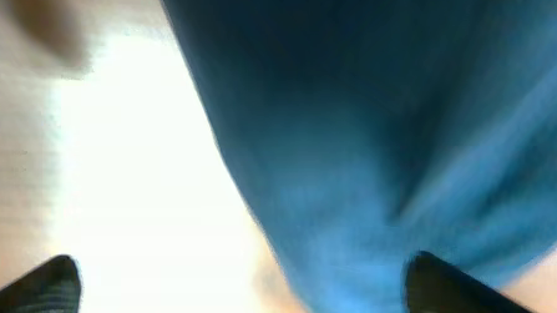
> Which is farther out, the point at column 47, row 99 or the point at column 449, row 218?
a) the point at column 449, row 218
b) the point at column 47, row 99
a
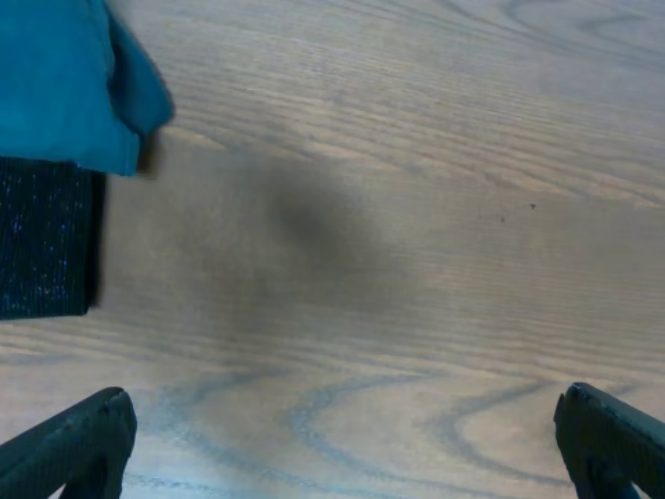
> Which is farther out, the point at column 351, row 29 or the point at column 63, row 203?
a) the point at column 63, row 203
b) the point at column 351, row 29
b
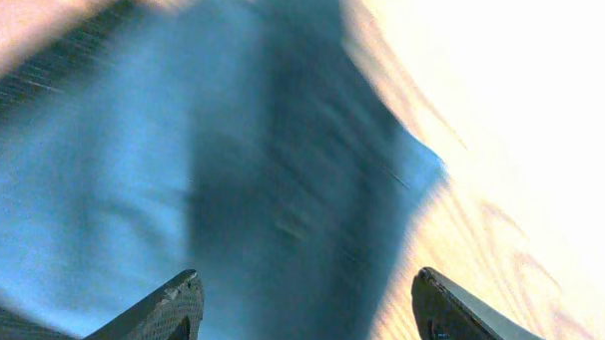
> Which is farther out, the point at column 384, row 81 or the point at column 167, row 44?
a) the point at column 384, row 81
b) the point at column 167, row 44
a
